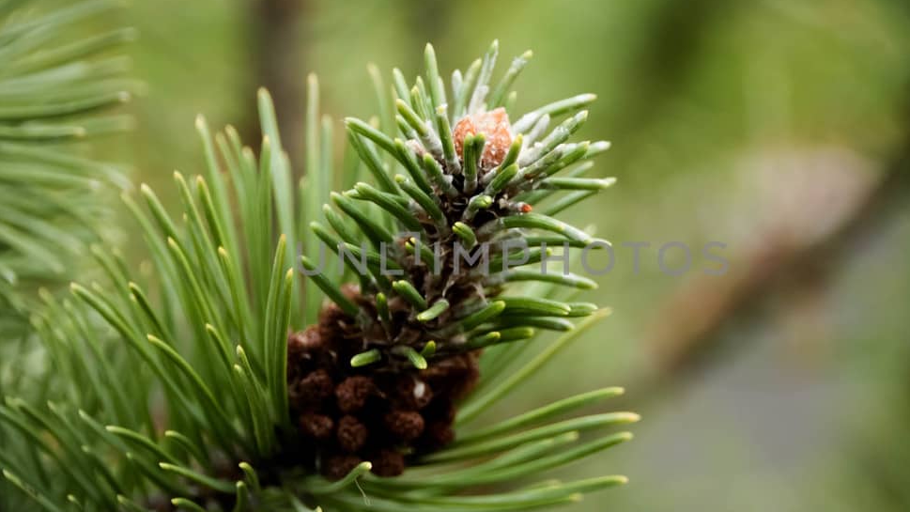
Give me the range from the camera to the small pine cone at branch base near x=368, y=402.

roughly 8 inches

Give me the range from the camera to the spot at x=406, y=168.

roughly 7 inches

Give me the range from the camera to the spot at x=377, y=493.

roughly 8 inches

Give me the range from the camera to the spot at x=459, y=501.

roughly 8 inches

Give me the range from the camera to the spot at x=417, y=434.

roughly 8 inches

